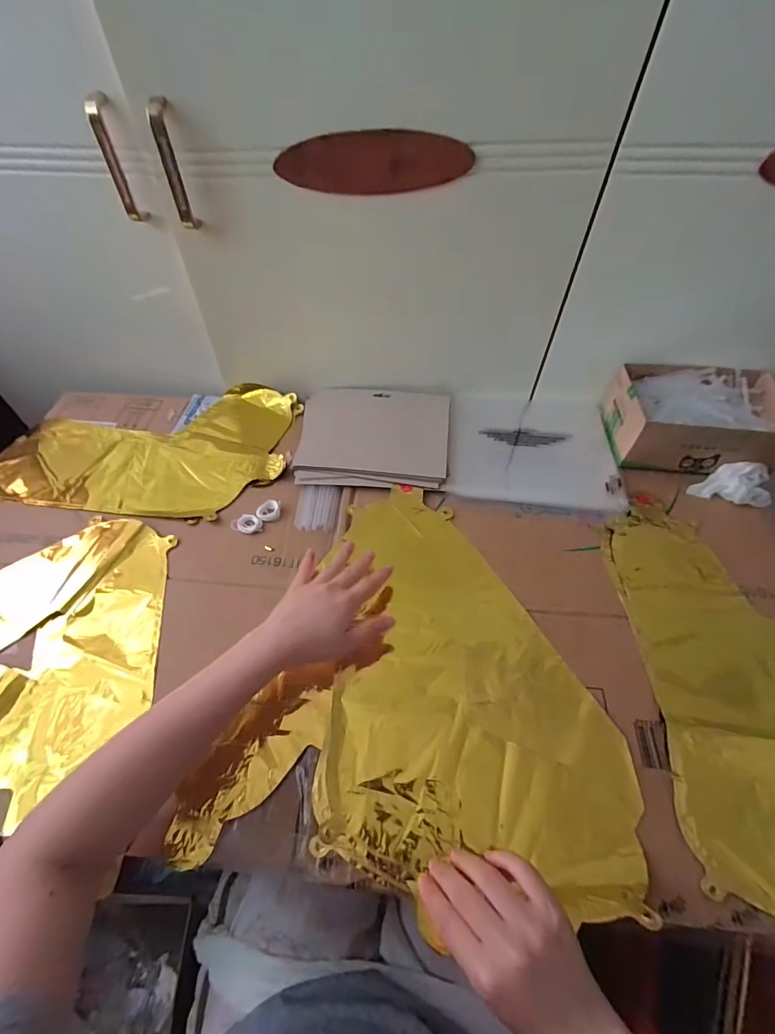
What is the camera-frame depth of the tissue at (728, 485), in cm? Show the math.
Edges: (686, 489), (771, 500)
Physical span across the line of sight ≈ 10.2 cm
Span in pixels = √((771 - 686)² + (500 - 489)²) = 86 px
Focal length ≈ 440 px
Depth = focal length × physical span / span in pixels = 440 × 10.2 / 86 = 52.2 cm
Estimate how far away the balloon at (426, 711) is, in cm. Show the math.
Edges: (175, 798), (642, 795)
Physical span across the line of sight ≈ 45.9 cm
Span in pixels = √((642 - 175)² + (798 - 795)²) = 467 px
Depth = focal length × physical span / span in pixels = 440 × 45.9 / 467 = 43.2 cm
